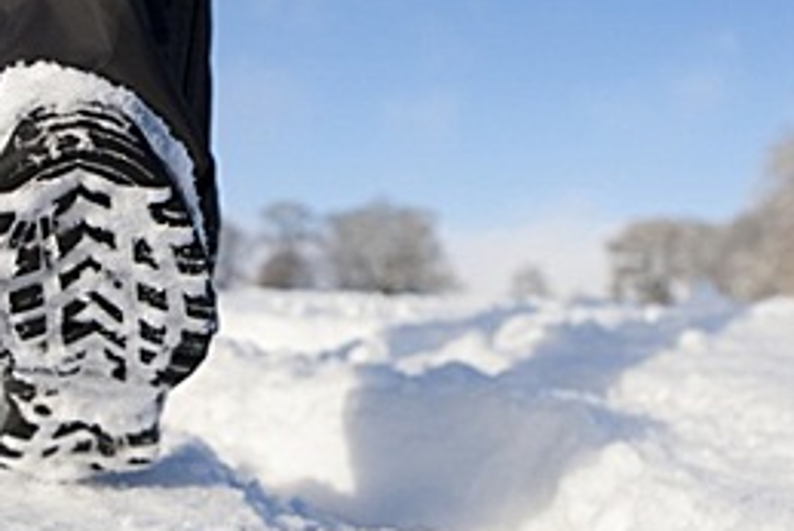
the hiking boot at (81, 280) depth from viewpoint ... 93 centimetres
